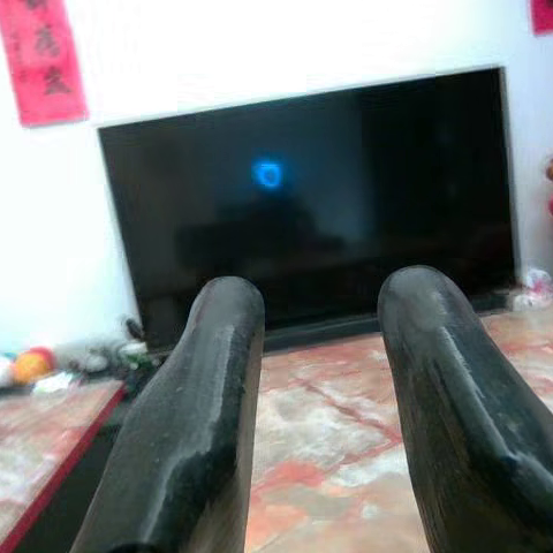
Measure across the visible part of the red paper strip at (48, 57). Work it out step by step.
Real size ≈ 18.6 cm
Opposite edges: (8, 67), (75, 51)
Apparent size = √((75 − 8)² + (67 − 51)²) = 69 px
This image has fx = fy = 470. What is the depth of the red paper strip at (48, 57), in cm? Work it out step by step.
Depth = focal length × real size ÷ apparent size = 470 × 18.6 ÷ 69 = 126.7 cm
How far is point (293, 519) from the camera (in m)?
0.418
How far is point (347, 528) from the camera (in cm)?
39.7
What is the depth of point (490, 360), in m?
0.069
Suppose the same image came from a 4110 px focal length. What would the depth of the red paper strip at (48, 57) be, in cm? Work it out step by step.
Depth = focal length × real size ÷ apparent size = 4110 × 18.6 ÷ 69 = 1107.9 cm
